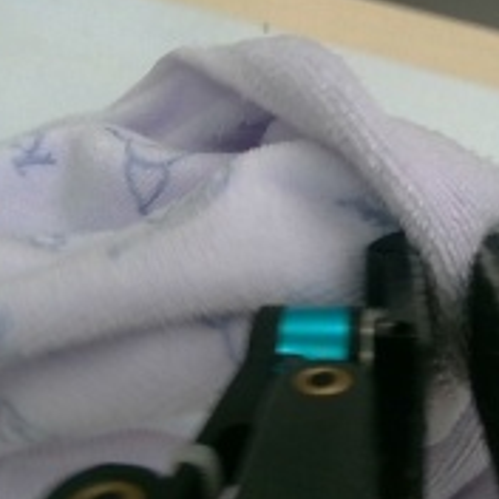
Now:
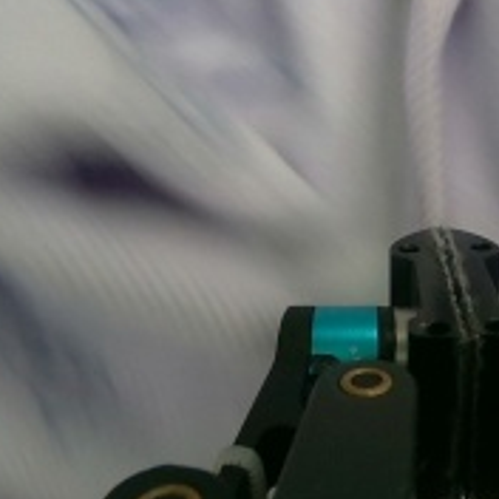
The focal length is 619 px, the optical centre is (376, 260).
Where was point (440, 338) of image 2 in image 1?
on the gripper
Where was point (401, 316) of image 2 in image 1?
on the gripper
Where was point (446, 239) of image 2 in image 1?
moved
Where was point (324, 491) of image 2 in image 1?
on the gripper
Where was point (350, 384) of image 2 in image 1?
on the gripper
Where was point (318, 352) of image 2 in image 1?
on the gripper
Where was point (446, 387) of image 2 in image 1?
on the gripper
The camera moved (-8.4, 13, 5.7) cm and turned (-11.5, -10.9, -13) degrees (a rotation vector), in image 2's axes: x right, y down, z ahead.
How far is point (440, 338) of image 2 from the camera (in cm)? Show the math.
In image 1: it moves with the camera, so can't triangulate
Estimated depth ≈ 8.2 cm
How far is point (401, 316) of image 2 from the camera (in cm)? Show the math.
In image 1: it moves with the camera, so can't triangulate
Estimated depth ≈ 9.3 cm
